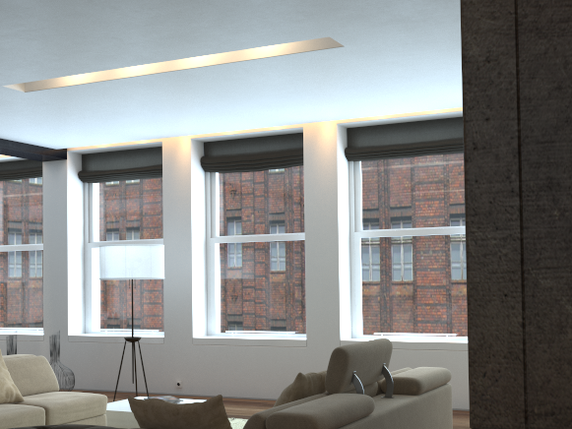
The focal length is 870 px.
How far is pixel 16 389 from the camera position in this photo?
680 cm

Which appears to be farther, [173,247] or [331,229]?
[173,247]

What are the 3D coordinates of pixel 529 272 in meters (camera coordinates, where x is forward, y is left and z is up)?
(1.59, -0.44, -0.10)

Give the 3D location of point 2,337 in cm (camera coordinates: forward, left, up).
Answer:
(1131, 372, -161)

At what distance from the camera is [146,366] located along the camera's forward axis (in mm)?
10312

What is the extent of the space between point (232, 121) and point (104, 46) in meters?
3.05

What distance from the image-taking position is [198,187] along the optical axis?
10341 millimetres

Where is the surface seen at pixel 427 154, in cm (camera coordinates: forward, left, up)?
(930, -150, 63)

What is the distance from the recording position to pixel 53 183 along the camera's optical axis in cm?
1109

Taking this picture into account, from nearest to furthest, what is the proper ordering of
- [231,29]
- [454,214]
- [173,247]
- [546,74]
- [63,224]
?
[546,74]
[231,29]
[454,214]
[173,247]
[63,224]

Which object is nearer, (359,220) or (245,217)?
(359,220)

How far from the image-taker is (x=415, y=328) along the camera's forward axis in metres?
9.26

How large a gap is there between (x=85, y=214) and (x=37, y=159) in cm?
91

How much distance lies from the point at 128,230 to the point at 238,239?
1.62 m

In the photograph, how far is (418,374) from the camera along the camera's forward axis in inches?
220

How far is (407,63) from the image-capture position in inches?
271

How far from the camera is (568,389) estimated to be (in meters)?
1.54

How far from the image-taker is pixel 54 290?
1098 centimetres

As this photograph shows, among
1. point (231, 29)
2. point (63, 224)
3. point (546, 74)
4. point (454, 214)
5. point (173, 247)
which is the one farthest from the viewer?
point (63, 224)

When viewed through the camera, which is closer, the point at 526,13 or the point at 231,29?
the point at 526,13

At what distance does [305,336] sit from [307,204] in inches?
59.3

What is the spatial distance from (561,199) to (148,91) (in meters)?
6.43

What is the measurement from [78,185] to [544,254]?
10118 millimetres
